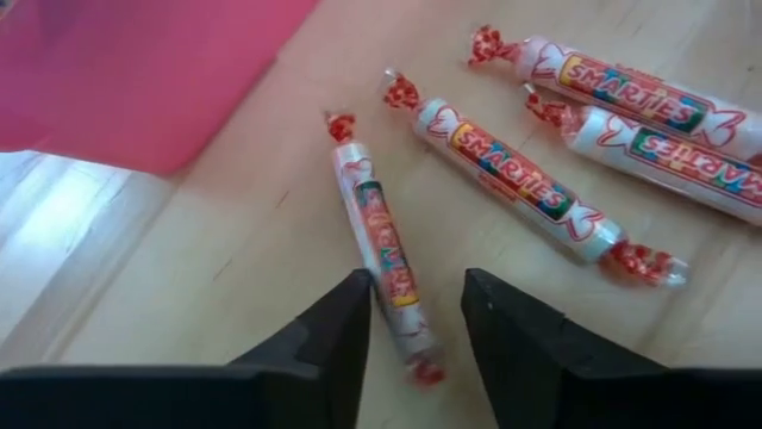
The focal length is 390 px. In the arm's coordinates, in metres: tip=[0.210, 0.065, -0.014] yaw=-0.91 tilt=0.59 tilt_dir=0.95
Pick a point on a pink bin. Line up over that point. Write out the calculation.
Pink bin: pixel (127, 73)
Spot straight below the gripper: (419, 285)
Offset right in the picture ~ -0.069 m
Offset up in the picture ~ 0.053 m
Picture right, in the arm's axes = (cos(yaw), sin(yaw)) = (cos(-0.91), sin(-0.91)) = (0.614, -0.790)
Picture up, in the arm's axes = (-sin(yaw), cos(yaw)) = (0.790, 0.614)
Move = offset right * picture right + offset up * picture up = -0.069 * (0.614, -0.790) + 0.053 * (0.790, 0.614) = (0.000, 0.087) m
Goal = tip + move = (0.210, 0.065) + (0.000, 0.087) = (0.210, 0.152) m
Length of the move = sqrt(0.000**2 + 0.087**2) = 0.087 m
Lined up already (within 0.02 m)? 0.087 >= 0.02, so no
